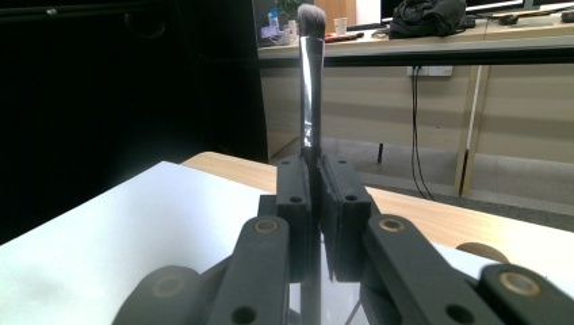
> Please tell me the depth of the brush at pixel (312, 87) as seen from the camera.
3.9 in.
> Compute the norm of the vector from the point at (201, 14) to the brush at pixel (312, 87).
53.9 in.
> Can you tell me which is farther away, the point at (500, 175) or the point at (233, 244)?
The point at (500, 175).
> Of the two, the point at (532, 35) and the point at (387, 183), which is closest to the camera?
The point at (532, 35).
